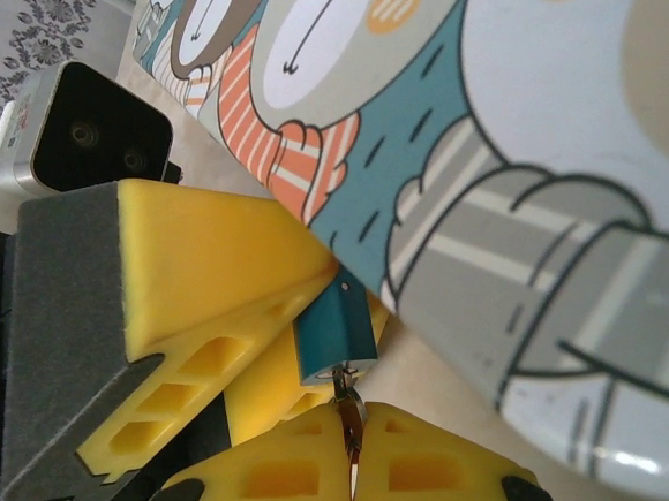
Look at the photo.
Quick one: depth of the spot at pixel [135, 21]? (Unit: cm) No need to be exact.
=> 54 centimetres.
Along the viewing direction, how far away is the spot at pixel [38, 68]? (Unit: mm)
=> 560 millimetres.
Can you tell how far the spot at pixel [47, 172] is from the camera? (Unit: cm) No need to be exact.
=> 13 centimetres.
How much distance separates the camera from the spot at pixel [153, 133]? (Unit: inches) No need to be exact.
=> 6 inches.
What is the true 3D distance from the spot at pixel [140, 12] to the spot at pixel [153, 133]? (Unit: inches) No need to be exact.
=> 18 inches.
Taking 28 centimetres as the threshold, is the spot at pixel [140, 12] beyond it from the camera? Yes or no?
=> Yes.
